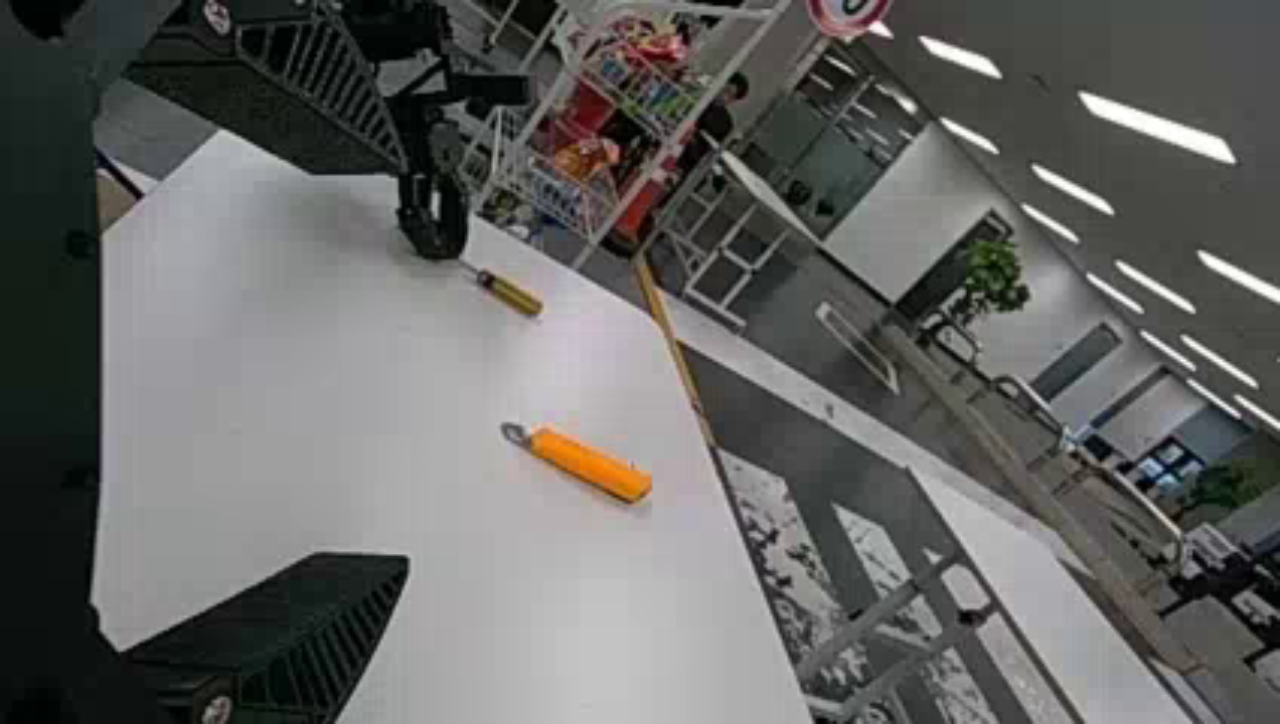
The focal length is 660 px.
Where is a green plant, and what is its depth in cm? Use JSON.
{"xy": [994, 294], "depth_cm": 690.8}
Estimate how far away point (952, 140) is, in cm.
671.9
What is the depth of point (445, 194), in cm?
72.2
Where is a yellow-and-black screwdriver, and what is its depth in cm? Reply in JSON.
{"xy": [499, 285], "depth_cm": 74.0}
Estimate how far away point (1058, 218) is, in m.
6.853
